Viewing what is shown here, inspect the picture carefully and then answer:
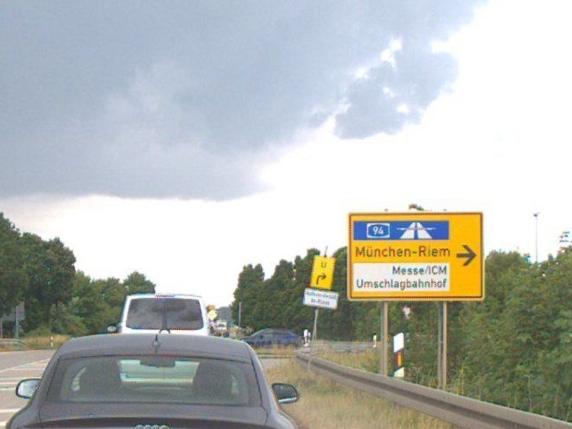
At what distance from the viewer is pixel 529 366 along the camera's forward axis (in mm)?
18441

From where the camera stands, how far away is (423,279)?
25.0 meters

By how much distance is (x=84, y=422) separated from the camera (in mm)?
6926

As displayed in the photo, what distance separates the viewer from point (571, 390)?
16560mm

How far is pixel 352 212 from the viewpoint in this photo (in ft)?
82.5

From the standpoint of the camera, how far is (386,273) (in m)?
25.0

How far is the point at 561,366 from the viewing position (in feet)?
53.9

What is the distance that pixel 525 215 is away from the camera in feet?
82.1

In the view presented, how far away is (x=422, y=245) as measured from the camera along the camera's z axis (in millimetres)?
25052
